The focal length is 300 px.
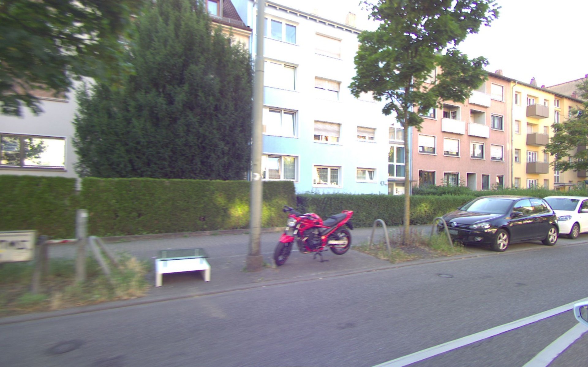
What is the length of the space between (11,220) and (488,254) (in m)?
11.9

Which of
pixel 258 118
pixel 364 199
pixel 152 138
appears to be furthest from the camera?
pixel 364 199

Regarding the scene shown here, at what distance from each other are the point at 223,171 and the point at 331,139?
34.0ft

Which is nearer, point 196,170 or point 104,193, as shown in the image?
point 104,193

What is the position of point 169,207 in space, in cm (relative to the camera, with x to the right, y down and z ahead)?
(-383, 64, 914)

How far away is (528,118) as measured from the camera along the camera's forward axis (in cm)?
3122

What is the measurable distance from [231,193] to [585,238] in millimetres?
12391

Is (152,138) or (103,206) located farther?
(152,138)

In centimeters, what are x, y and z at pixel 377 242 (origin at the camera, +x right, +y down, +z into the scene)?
(211, 144, 787)

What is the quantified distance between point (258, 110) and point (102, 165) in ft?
23.4

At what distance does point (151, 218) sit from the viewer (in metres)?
8.95

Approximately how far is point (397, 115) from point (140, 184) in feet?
25.3

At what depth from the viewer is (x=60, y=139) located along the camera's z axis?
13881 mm

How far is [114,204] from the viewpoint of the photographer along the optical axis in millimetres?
8512

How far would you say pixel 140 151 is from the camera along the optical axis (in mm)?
10050

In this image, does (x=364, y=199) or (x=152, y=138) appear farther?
(x=364, y=199)

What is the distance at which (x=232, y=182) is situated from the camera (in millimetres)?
10090

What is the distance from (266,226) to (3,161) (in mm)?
11917

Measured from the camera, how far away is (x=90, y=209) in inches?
325

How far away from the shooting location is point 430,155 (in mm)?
24597

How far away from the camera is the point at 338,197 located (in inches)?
455

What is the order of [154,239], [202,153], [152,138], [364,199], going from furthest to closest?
[364,199]
[202,153]
[152,138]
[154,239]

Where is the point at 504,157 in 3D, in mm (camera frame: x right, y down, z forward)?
(20326, -2693, 29427)
